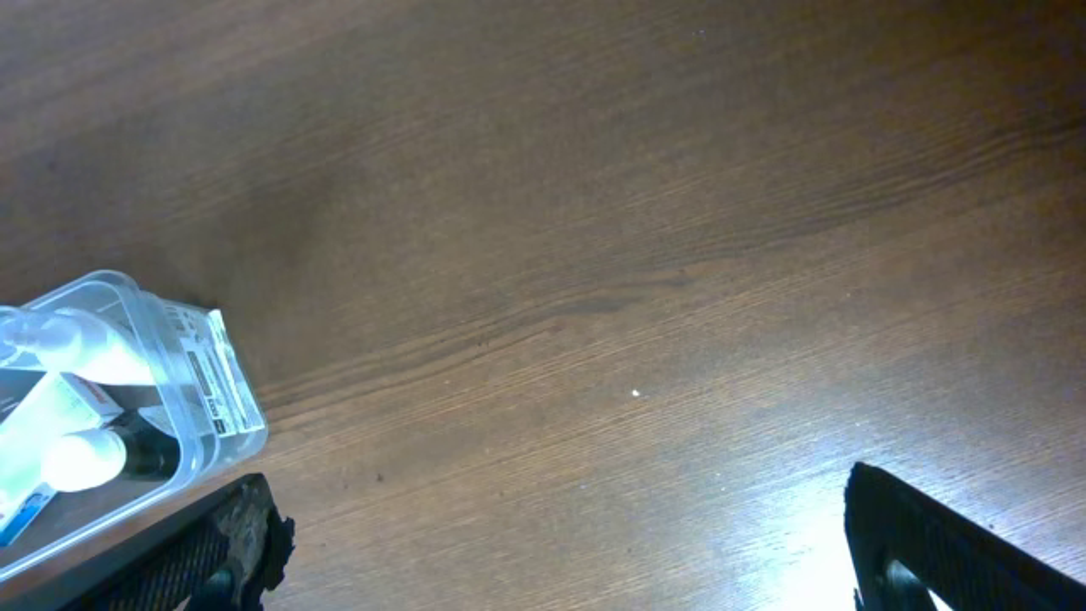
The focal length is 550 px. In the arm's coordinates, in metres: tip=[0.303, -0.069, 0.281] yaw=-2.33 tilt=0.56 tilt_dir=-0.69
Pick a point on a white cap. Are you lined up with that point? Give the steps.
White cap: at (85, 457)
Spot straight below the gripper: (558, 406)
Error right in the picture ≈ -0.244 m
Error up in the picture ≈ -0.022 m
Picture right, in the arm's axes = (cos(yaw), sin(yaw)) = (cos(-2.33), sin(-2.33)) = (-0.688, -0.725)
Picture up, in the arm's axes = (-sin(yaw), cos(yaw)) = (0.725, -0.688)
Move = error right * picture right + error up * picture up = -0.244 * (-0.688, -0.725) + (-0.022) * (0.725, -0.688) = (0.152, 0.192) m
New position = tip + move = (0.303, -0.069) + (0.152, 0.192) = (0.455, 0.123) m
Length of the move = sqrt(0.152^2 + 0.192^2) = 0.245 m
Lined up (within 0.02 m)? 0.245 >= 0.02, so no
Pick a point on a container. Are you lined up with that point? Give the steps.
Container: at (201, 401)
Spot straight below the gripper: (558, 406)
Error right in the picture ≈ -0.214 m
Error up in the picture ≈ 0.005 m
Picture right, in the arm's axes = (cos(yaw), sin(yaw)) = (cos(-2.33), sin(-2.33)) = (-0.688, -0.725)
Picture up, in the arm's axes = (-sin(yaw), cos(yaw)) = (0.725, -0.688)
Move = error right * picture right + error up * picture up = -0.214 * (-0.688, -0.725) + 0.005 * (0.725, -0.688) = (0.151, 0.152) m
New position = tip + move = (0.303, -0.069) + (0.151, 0.152) = (0.454, 0.083) m
Length of the move = sqrt(0.151^2 + 0.152^2) = 0.214 m
Lined up (within 0.02 m)? 0.214 >= 0.02, so no
